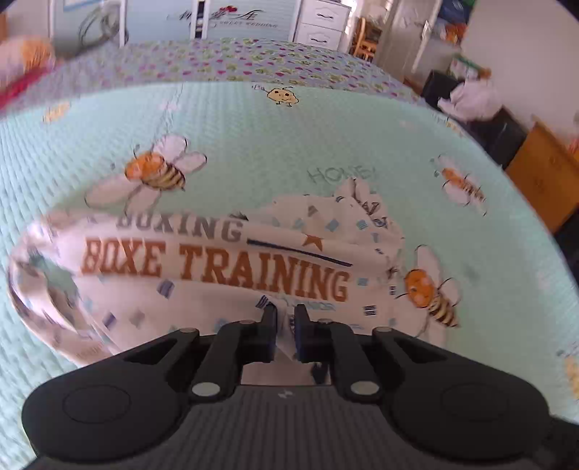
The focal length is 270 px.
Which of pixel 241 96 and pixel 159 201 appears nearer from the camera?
pixel 159 201

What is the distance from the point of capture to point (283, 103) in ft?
1.746

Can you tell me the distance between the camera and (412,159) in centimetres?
47.9

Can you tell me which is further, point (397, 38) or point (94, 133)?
point (397, 38)

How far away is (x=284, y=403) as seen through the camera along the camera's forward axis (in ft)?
0.184

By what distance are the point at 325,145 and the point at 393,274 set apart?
0.859ft

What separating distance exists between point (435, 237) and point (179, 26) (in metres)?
2.189

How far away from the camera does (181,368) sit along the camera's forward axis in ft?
0.232

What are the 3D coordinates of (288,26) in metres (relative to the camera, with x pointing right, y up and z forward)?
(0.029, 1.698, 1.572)

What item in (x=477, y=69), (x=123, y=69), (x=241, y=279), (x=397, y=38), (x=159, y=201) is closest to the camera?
(x=241, y=279)

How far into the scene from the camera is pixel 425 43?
158.3 centimetres

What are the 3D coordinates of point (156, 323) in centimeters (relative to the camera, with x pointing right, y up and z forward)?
(-8.6, -5.2, 16.3)

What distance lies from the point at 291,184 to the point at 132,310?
257mm

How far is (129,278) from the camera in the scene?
6.75 inches

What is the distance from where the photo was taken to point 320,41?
1.701 m

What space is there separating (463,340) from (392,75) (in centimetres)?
275.7

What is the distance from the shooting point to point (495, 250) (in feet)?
1.172

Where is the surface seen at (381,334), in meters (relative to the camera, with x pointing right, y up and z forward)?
(0.034, -0.031, 0.086)

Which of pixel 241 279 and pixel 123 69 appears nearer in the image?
pixel 241 279

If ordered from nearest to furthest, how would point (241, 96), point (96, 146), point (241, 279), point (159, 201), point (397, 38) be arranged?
point (241, 279), point (159, 201), point (96, 146), point (241, 96), point (397, 38)

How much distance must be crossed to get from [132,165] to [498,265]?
58.7cm

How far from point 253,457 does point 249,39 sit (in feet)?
4.589

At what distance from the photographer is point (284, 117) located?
486 mm
